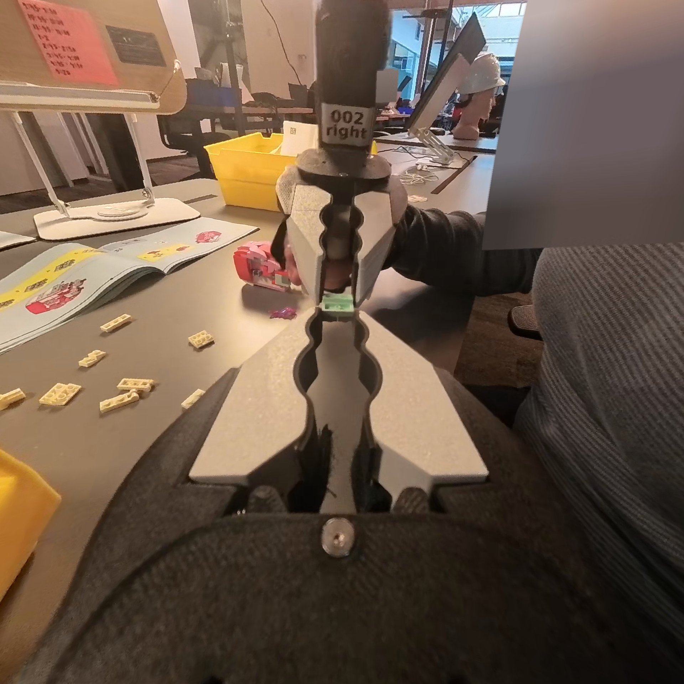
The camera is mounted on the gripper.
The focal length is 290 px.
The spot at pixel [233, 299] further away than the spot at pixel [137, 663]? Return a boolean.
true
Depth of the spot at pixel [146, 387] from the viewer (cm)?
approx. 21.0 cm
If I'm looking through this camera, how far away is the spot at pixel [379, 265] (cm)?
approx. 16.7 cm
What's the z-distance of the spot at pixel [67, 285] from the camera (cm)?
approx. 30.1 cm
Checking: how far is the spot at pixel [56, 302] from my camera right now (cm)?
approx. 28.5 cm
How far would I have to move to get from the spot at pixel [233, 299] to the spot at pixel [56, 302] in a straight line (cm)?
approx. 16.7 cm
